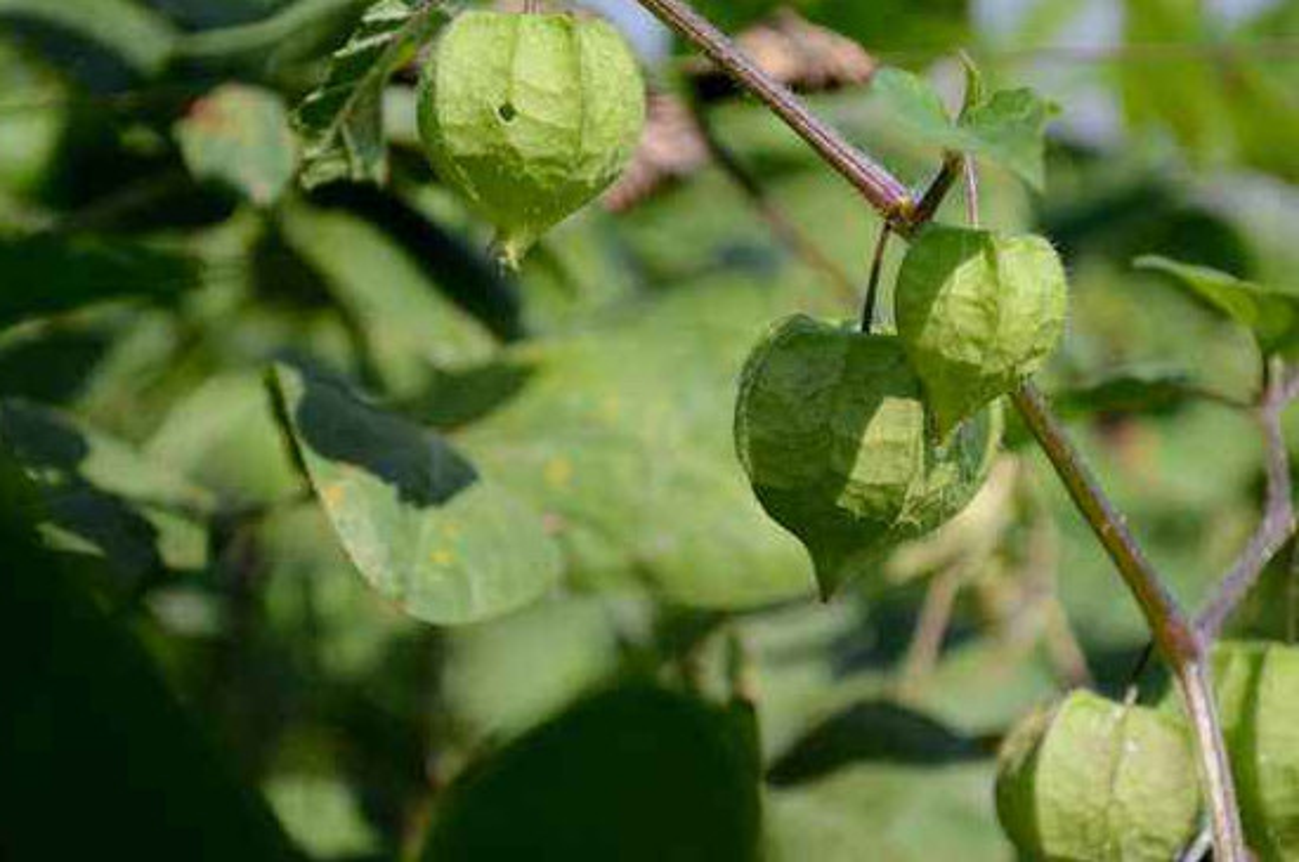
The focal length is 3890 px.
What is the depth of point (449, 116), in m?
0.43
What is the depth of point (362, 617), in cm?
66.6
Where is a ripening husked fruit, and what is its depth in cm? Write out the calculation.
Position in the image: (851, 445)
Edges: (759, 343), (929, 530)
Size in pixels = √((929 − 759)² + (530 − 343)²) = 253 px
Physical size ≈ 2.8 cm
Depth = focal length × physical size ÷ size in pixels = 3890 × 2.8 ÷ 253 = 43.1 cm
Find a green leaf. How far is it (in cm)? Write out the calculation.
Position in the image: (641, 449)
Edges: (565, 336), (749, 605)
Size in pixels = √((749 − 565)² + (605 − 336)²) = 326 px
Physical size ≈ 4.8 cm
Depth = focal length × physical size ÷ size in pixels = 3890 × 4.8 ÷ 326 = 57.3 cm
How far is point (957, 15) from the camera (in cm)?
69.3
